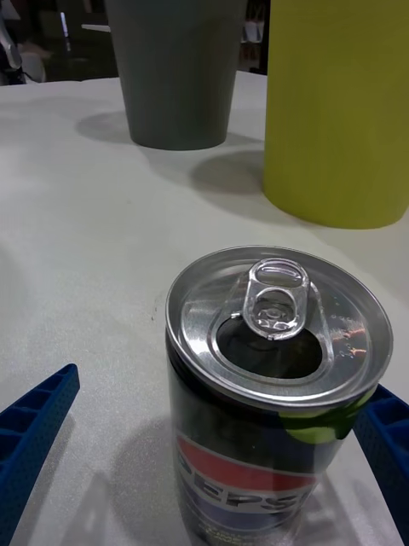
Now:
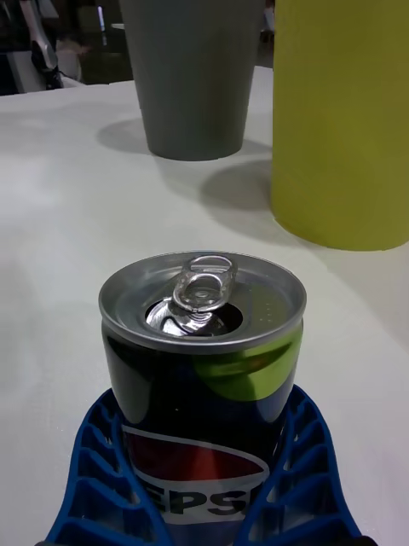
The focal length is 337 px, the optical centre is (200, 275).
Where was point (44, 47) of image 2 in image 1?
[7, 46]
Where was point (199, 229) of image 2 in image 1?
[195, 211]
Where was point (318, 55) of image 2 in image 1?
[321, 27]
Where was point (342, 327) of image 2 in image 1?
hidden
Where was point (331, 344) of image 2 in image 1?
hidden
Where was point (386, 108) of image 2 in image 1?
[387, 80]
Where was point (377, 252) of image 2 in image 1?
[373, 230]
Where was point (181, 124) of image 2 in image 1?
[167, 112]
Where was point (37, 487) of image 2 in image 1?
[55, 469]
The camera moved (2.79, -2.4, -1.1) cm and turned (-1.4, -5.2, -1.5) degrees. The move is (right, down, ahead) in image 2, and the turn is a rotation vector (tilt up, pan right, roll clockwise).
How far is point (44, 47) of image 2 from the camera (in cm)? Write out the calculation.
Match in image 1: (7, 46)
Lens distortion: too large to triangulate
Depth by eye ≈ 213.9 cm
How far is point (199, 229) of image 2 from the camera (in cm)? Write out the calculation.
Match in image 1: (195, 211)
Lens distortion: small
Without the rotation = (195, 211) rotated by (1.4, 5.2, 1.5) degrees = (227, 203)
Parallax in x = 227 - 199 = 28 px
Pixels from centre = 227 - 200 = 27 px
Depth = (focal length · move right - pixels from centre · move ahead) / parallax = (337 · 2.79 - 27 · (-1.1)) / 28 = (940.23 - (-29.7)) / 28 = 969.93 / 28 = 34.6 cm
